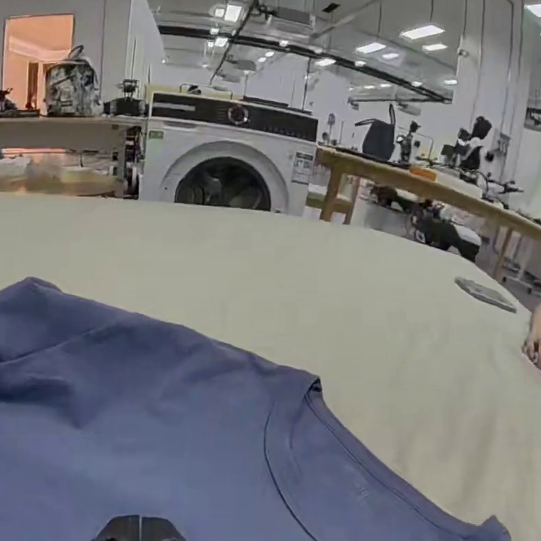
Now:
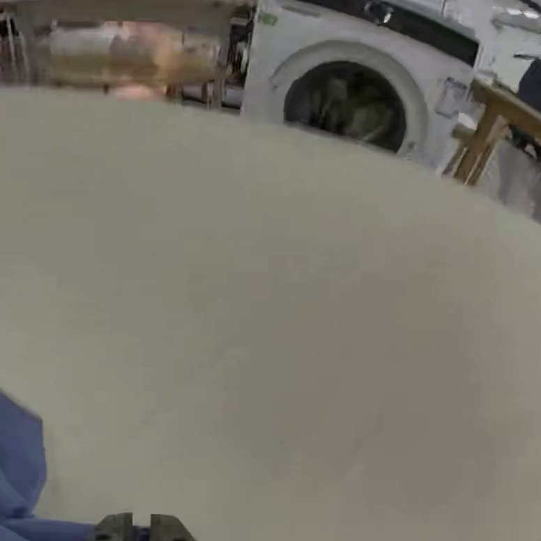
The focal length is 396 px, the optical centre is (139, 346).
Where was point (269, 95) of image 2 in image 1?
[162, 195]
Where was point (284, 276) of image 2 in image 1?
[199, 264]
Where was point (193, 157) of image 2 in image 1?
[125, 222]
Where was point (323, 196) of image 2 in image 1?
[213, 234]
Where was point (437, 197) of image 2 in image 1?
[292, 228]
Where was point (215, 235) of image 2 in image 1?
[153, 252]
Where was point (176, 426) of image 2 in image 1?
[163, 314]
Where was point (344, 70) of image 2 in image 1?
[217, 167]
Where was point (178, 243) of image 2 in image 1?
[133, 256]
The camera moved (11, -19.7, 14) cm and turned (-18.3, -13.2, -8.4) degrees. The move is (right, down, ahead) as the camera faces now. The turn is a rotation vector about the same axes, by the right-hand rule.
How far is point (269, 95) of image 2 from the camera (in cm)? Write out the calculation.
Match in image 1: (162, 195)
Lens distortion: too large to triangulate
Depth ≈ 91.6 cm
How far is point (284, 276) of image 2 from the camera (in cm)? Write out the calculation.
Match in image 1: (199, 264)
Lens distortion: too large to triangulate
Depth ≈ 31.1 cm
